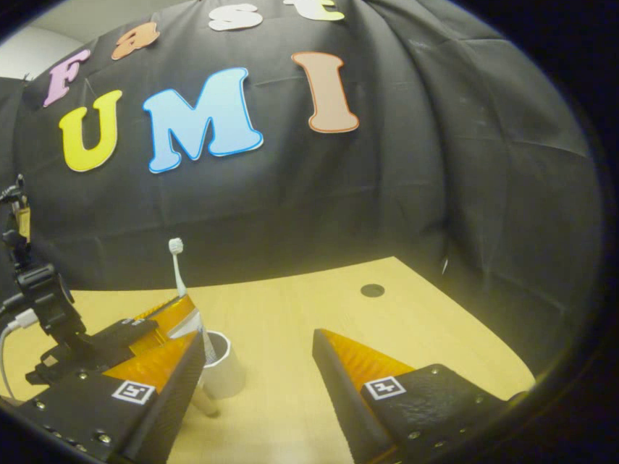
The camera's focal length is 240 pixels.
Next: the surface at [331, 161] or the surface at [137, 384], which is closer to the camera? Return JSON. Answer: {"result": "surface at [137, 384]"}
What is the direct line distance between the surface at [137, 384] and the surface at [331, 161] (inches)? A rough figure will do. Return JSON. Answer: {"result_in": 26}
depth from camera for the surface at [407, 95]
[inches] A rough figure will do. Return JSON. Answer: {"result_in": 23}
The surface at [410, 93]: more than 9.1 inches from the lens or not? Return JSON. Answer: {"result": true}
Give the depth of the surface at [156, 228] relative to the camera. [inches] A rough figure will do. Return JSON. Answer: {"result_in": 23}
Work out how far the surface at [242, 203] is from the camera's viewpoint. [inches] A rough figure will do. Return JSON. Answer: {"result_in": 24}
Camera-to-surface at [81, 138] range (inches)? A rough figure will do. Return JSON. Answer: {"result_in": 17}
